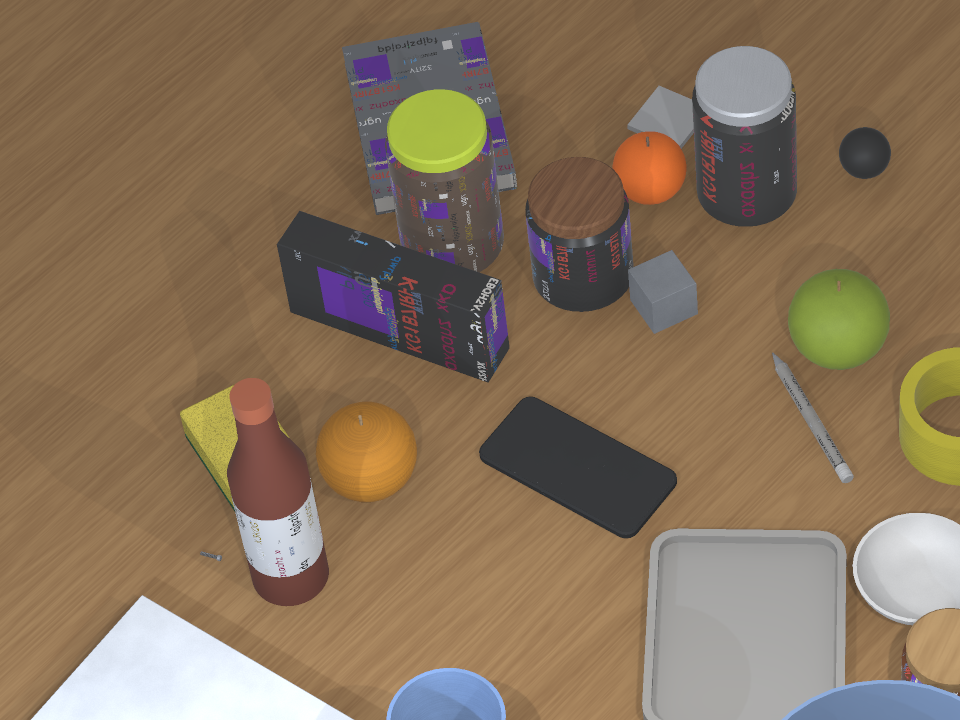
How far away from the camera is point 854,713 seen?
246.5 centimetres

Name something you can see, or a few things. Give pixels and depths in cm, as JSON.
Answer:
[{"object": "bowl", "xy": [909, 566], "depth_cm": 262.8}, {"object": "phone", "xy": [578, 467], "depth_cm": 270.5}]

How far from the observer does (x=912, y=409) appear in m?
2.663

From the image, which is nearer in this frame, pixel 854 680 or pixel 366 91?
pixel 854 680

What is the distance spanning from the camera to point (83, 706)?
2.586 metres

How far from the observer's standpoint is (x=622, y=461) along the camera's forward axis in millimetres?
2705

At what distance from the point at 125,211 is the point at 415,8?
0.324 meters

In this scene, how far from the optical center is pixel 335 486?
2679 millimetres

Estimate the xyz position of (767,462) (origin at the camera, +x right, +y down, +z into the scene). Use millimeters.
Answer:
(224, 80, 2703)

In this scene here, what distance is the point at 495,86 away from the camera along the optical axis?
9.731 ft

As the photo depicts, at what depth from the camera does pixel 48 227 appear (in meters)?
2.911

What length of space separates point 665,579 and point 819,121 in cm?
47.9

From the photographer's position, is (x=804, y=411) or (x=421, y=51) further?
(x=421, y=51)

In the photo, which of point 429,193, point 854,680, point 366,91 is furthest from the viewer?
point 366,91

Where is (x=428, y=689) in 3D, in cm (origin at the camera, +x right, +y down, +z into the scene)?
(-3.7, 23.8, 250.2)

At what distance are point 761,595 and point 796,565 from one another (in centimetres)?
3.8

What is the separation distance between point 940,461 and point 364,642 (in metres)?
0.462

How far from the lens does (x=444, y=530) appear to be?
8.822ft
